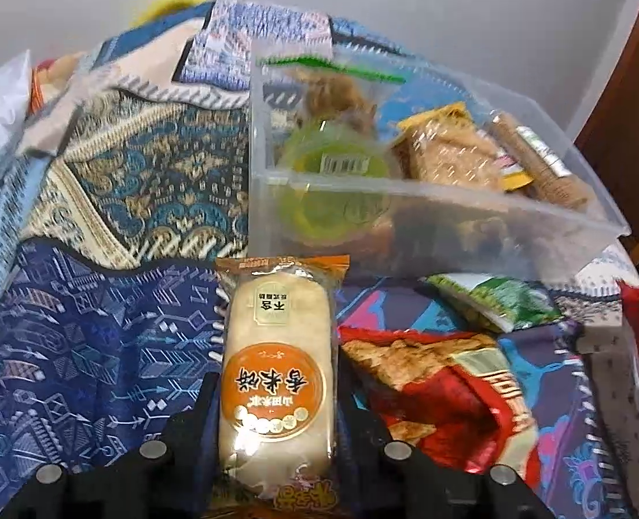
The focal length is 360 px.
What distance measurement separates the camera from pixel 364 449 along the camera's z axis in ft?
0.250

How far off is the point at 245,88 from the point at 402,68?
0.150 metres

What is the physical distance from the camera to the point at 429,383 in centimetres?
11.5

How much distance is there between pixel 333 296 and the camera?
122mm

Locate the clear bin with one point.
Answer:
(422,203)

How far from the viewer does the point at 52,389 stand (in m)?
0.104

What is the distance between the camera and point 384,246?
0.168 metres

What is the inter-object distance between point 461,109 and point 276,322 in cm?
22.5

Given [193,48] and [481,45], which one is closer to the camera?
[193,48]

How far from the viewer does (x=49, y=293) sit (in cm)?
13.1

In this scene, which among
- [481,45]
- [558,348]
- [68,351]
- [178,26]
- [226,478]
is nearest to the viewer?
[226,478]

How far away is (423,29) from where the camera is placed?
1173mm

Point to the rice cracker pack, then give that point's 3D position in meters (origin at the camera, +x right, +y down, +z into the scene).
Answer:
(277, 376), at (-0.012, 0.033, 0.096)

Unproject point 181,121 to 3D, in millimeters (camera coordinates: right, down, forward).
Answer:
(-113, -120, 270)

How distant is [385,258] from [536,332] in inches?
4.04

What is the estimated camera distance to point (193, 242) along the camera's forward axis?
0.185 m

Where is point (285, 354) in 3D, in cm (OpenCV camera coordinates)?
(-1.0, 2.8, 10.1)

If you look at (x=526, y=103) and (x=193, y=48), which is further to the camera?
(x=193, y=48)

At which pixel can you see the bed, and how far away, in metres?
[74,324], 0.134 metres

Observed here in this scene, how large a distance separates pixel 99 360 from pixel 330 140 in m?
0.139
